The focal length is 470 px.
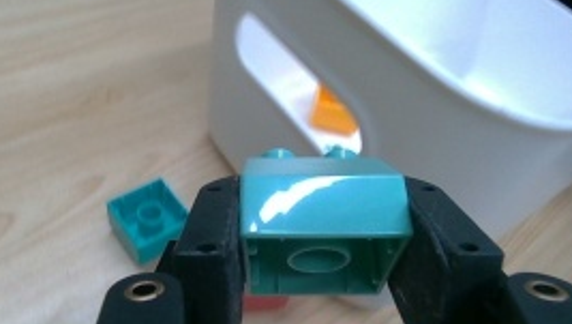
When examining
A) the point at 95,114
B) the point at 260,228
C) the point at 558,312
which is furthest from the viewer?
the point at 95,114

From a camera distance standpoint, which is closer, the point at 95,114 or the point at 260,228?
the point at 260,228

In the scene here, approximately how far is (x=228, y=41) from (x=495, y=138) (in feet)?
0.433

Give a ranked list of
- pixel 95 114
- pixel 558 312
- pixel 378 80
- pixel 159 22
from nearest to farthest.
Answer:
pixel 558 312 < pixel 378 80 < pixel 95 114 < pixel 159 22

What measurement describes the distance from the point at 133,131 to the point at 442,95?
8.21 inches

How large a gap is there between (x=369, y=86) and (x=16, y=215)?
0.633 feet

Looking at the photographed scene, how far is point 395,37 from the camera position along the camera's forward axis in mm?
141

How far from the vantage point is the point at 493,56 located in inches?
15.05

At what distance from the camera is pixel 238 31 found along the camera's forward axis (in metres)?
0.210

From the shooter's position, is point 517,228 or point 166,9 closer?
point 517,228

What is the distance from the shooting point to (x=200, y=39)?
36.7 centimetres

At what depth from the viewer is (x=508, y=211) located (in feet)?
0.594

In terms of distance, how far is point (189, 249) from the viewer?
0.073m

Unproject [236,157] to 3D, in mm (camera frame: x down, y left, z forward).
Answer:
(-2, 28, 263)

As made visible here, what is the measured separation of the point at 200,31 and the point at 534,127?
0.965 ft

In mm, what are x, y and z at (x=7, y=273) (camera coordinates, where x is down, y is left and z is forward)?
(53, 134, 214)

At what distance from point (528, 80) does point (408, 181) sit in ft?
1.025

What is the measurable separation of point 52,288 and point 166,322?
18.6 cm

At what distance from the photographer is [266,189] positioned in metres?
0.093

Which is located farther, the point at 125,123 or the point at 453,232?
the point at 125,123

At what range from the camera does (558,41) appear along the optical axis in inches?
13.50

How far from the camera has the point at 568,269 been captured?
298 mm

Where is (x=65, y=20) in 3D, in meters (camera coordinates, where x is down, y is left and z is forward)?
(-0.105, 0.164, 0.345)
